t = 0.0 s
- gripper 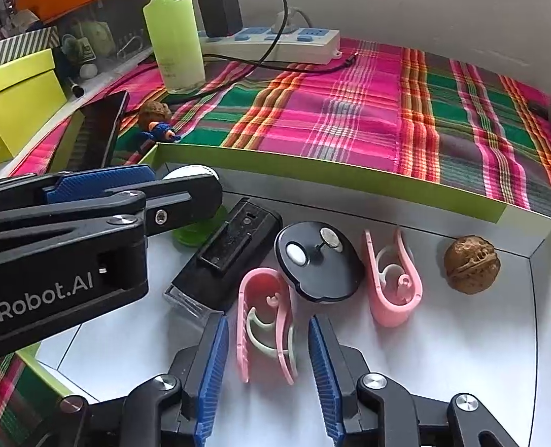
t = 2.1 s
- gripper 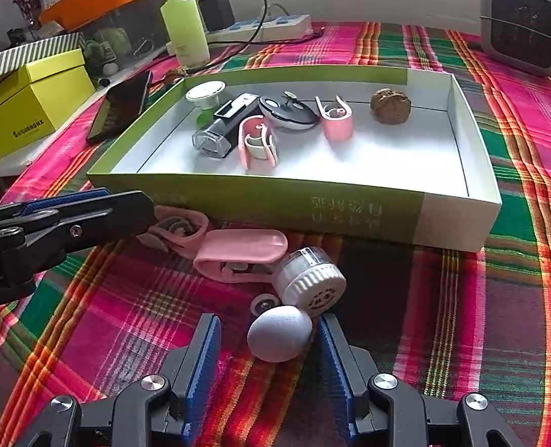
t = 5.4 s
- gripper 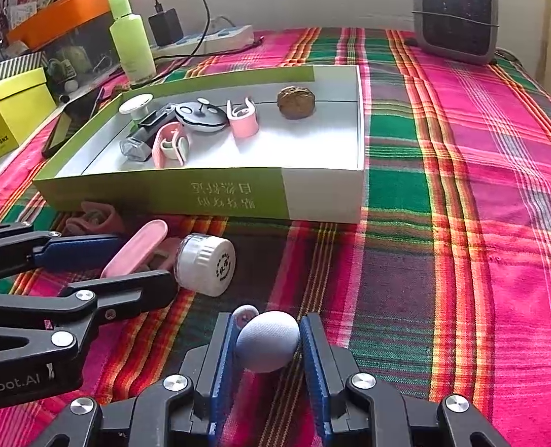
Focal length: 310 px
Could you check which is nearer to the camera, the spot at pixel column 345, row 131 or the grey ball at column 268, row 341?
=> the grey ball at column 268, row 341
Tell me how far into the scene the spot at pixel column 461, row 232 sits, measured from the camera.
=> 14.6 centimeters
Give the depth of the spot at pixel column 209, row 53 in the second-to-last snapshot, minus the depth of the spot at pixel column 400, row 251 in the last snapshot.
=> 29.4 centimeters
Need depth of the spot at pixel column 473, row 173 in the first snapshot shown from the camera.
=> 19.1 centimeters
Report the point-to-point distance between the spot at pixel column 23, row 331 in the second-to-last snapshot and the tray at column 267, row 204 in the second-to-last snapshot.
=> 18.7 centimeters
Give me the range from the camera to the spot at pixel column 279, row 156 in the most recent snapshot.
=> 21.0 centimeters
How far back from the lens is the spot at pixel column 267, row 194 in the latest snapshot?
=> 15.6 centimeters
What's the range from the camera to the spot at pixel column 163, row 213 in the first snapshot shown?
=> 9.9 centimeters
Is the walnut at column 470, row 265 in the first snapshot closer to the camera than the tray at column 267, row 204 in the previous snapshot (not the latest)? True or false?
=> true
